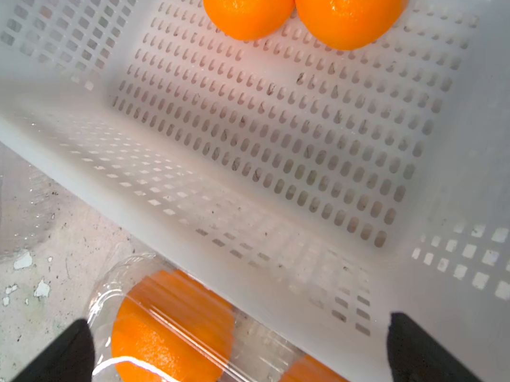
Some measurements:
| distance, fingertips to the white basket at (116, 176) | 122 mm. |
